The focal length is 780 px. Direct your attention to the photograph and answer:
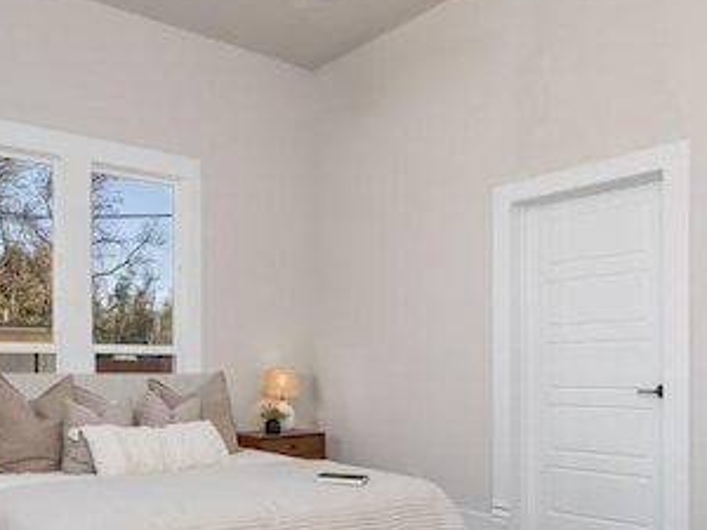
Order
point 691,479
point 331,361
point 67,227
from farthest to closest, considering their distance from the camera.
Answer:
point 331,361, point 67,227, point 691,479

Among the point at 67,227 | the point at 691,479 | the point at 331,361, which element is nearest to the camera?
the point at 691,479

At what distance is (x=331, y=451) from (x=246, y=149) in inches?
86.7

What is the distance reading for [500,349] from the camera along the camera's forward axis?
14.9 ft

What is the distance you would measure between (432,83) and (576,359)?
74.4 inches

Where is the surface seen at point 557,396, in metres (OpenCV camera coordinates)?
(1.10, 0.74, 4.50)

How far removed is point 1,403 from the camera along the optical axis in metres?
3.57

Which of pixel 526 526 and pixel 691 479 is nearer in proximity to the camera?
pixel 691 479

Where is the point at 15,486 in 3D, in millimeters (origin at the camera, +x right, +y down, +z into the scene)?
(-1398, 918, 3036)

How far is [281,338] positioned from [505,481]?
1.86m

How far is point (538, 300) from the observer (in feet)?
15.1

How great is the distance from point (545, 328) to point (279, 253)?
1949 millimetres

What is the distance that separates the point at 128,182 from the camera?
491 cm

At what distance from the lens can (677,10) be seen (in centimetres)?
396

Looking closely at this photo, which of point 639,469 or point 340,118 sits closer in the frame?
point 639,469

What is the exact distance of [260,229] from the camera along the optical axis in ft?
18.1

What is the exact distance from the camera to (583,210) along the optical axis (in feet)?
14.6

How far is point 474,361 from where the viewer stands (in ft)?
15.3

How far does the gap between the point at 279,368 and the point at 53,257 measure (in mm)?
1739

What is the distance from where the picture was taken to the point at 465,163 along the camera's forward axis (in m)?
4.83

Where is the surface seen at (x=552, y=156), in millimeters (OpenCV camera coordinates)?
(1028, -565, 4403)

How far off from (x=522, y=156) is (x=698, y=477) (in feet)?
6.09
